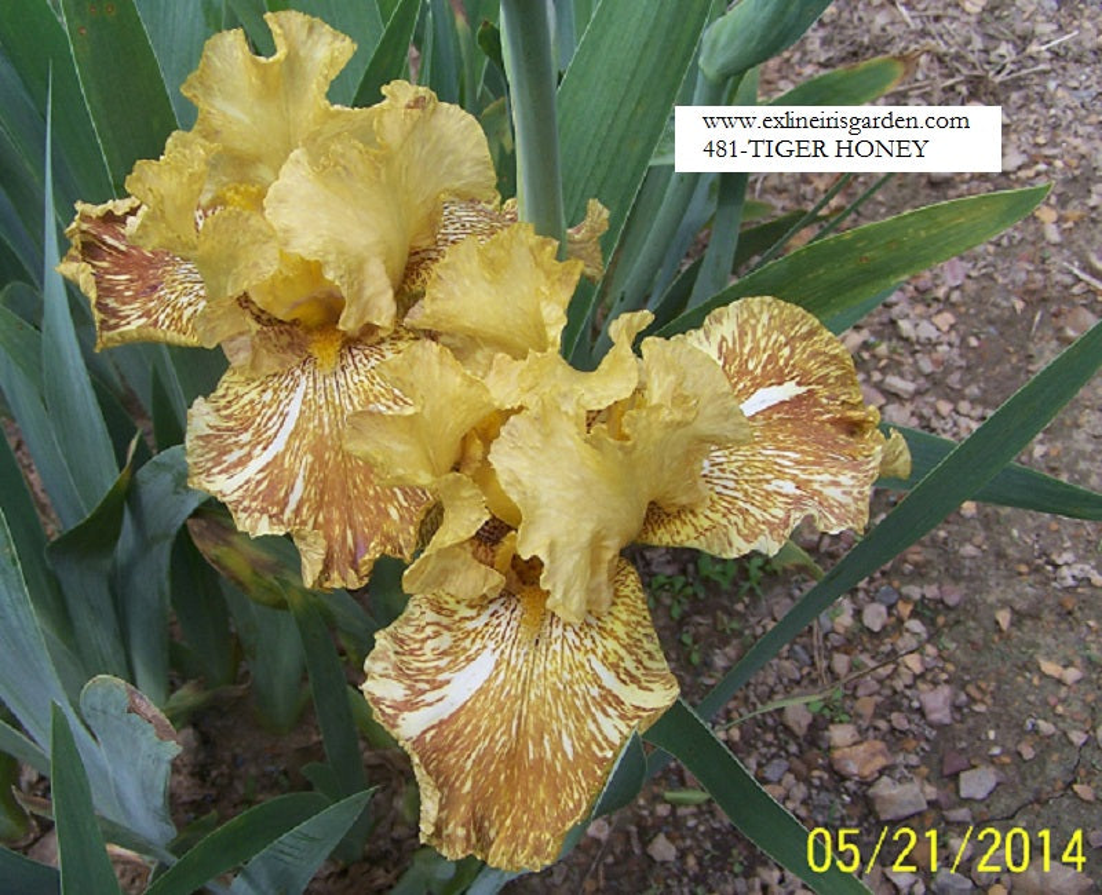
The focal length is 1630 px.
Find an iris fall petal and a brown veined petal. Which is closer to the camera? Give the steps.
Iris fall petal: pixel (785, 435), depth ≈ 45.3 cm
Brown veined petal: pixel (515, 712), depth ≈ 41.0 cm
Compare the depths: 41.0 < 45.3
Closer to the camera: brown veined petal
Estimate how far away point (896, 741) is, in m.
0.677
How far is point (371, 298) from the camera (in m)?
0.449
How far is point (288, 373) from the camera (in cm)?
46.1
